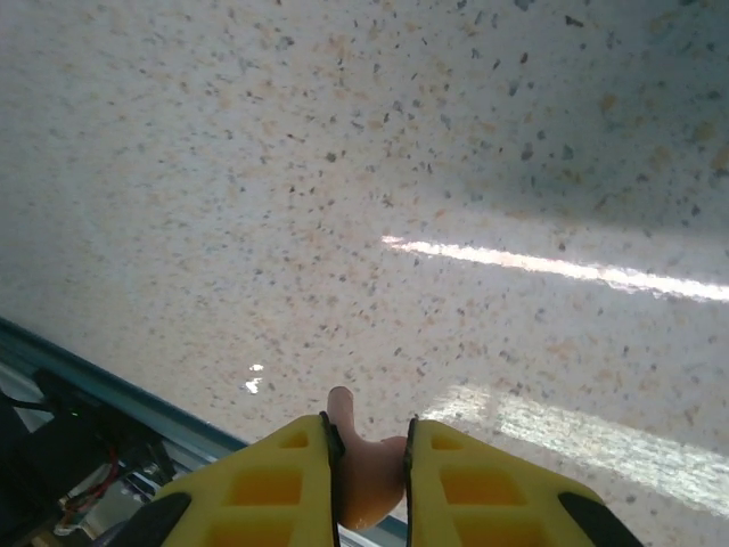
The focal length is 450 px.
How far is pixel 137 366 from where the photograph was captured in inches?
12.59

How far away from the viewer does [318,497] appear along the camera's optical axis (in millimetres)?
62

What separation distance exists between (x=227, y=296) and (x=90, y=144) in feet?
0.332

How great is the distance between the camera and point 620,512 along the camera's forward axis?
0.153 meters

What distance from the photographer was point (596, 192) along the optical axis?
11.0cm

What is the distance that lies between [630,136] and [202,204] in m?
0.162

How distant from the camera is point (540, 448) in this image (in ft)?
0.519

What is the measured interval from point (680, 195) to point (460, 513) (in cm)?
8.9

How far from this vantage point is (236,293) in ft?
0.695

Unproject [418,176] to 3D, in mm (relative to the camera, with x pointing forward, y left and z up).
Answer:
(134, -16, 31)

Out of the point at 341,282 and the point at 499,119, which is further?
the point at 341,282

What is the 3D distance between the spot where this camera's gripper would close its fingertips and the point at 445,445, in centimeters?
2.0

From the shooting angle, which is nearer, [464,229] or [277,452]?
[277,452]

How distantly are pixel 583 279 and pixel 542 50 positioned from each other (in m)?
0.060

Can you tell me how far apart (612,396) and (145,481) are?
439 millimetres

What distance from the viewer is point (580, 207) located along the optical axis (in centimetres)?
11.4

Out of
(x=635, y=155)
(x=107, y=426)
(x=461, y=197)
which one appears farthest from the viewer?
(x=107, y=426)

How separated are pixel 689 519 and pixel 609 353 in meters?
0.064

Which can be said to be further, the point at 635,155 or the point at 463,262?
the point at 463,262

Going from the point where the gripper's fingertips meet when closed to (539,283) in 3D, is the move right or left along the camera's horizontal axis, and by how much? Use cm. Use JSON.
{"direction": "right", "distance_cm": 4.9}

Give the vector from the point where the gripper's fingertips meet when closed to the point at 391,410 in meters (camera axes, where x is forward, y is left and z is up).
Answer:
(0.099, -0.009, -0.022)

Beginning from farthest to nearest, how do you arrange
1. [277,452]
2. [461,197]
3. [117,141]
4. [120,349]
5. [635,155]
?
[120,349] → [117,141] → [461,197] → [635,155] → [277,452]

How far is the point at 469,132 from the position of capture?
120 millimetres

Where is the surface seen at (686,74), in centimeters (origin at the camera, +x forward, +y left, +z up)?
(9.1, -6.6, 4.2)

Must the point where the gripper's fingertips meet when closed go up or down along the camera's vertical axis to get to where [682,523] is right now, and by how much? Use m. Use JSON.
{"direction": "down", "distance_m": 0.044}

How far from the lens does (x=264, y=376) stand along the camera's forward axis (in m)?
0.233

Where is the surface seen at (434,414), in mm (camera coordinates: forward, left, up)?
(179, -27, -55)
